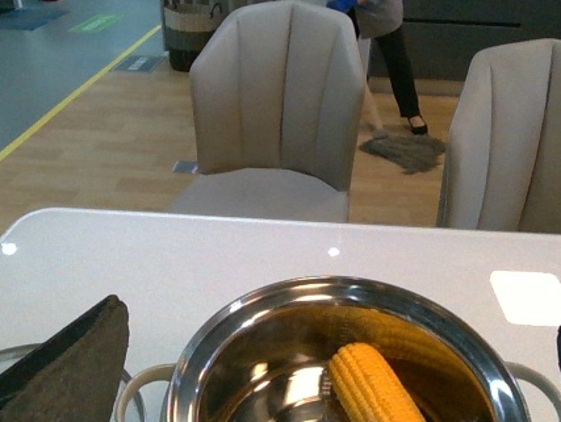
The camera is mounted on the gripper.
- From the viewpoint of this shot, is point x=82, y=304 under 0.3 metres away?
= no
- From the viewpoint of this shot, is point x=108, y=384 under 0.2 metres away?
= yes
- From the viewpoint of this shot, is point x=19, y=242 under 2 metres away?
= yes
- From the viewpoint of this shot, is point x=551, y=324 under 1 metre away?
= yes
